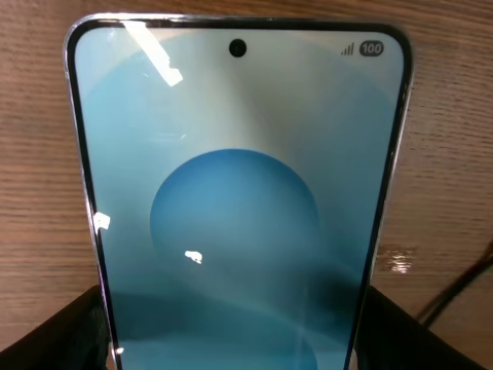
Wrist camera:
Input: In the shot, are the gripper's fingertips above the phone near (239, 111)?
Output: no
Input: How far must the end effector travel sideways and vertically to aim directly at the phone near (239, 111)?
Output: right 0.2 cm, then up 5.5 cm
